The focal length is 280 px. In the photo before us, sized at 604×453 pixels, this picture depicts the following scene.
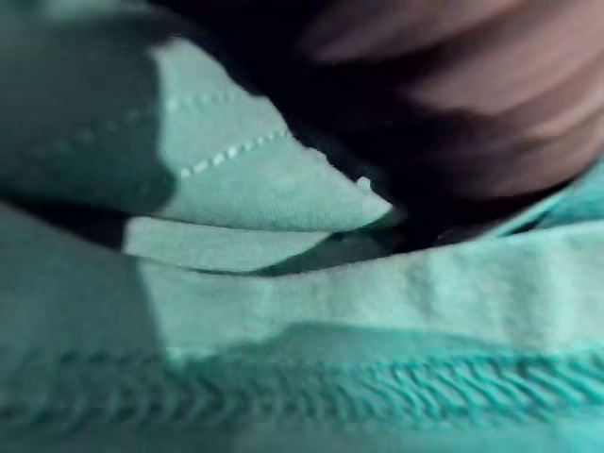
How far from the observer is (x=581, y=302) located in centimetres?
5.8

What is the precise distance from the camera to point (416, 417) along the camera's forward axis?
54 mm

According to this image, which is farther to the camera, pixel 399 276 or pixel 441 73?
pixel 399 276

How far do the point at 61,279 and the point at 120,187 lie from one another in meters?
0.018

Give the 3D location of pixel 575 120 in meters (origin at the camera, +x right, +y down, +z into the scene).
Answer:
(0.043, -0.019, 0.047)

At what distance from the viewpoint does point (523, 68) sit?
0.131ft

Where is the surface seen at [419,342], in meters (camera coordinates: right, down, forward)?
(0.023, 0.023, 0.060)

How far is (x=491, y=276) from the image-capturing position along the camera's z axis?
0.204ft

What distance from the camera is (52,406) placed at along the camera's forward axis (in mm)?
42

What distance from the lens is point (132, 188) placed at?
5.4cm

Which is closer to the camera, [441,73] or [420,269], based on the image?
[441,73]

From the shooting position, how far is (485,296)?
0.061 meters

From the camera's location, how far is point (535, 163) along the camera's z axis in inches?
2.10

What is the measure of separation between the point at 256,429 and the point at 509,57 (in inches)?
2.72

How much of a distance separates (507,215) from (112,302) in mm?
81

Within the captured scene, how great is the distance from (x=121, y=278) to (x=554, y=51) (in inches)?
3.06
